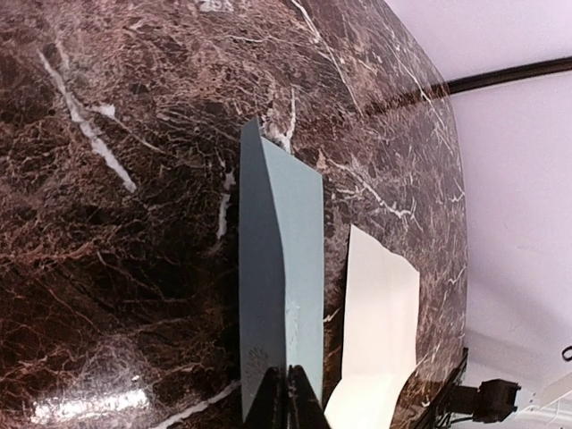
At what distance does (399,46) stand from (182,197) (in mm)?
456

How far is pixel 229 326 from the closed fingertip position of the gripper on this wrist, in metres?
0.079

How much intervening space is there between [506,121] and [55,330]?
3.052 ft

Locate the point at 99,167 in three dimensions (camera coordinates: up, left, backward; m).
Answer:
(0.022, 0.081, -0.122)

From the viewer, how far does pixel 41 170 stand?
10.3cm

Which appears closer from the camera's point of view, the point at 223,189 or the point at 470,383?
the point at 223,189

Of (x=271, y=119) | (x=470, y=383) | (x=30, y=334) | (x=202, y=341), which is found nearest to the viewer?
(x=30, y=334)

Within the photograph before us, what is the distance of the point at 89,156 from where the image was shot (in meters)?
0.119

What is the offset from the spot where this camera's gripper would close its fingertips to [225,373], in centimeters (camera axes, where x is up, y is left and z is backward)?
(-3.7, 3.3, -6.8)

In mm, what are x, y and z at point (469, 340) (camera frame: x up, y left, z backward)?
(-333, -509, -661)

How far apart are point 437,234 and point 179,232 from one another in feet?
1.396

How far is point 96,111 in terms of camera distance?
4.75 inches

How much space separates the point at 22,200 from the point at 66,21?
9.1 centimetres

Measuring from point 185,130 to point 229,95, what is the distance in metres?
0.041

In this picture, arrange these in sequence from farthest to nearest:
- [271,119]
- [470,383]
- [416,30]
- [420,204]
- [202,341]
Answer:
[470,383]
[416,30]
[420,204]
[271,119]
[202,341]

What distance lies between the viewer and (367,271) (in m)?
0.274

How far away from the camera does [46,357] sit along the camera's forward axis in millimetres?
95

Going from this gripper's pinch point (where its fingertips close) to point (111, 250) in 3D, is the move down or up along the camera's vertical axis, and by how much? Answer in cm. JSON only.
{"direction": "up", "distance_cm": 3.8}

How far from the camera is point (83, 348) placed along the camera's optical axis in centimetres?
10.8

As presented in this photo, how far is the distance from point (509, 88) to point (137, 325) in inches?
37.13

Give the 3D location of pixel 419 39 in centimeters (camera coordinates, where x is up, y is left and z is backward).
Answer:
(39.1, -31.3, -55.5)

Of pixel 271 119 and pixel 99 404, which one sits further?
pixel 271 119

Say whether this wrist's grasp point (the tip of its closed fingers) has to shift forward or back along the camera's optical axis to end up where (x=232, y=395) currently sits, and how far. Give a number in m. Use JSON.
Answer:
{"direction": "back", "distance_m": 0.020}

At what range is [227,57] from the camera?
178 millimetres

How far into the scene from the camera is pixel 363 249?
27.0cm

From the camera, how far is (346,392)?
72mm

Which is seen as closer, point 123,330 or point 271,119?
point 123,330
